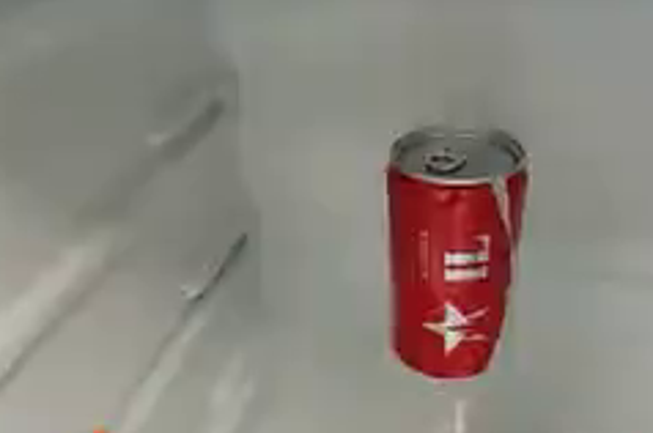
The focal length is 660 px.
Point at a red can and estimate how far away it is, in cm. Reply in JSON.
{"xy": [456, 184], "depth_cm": 24.8}
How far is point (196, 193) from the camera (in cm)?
33.9
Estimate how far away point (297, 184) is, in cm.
39.4
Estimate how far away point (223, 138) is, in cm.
36.2
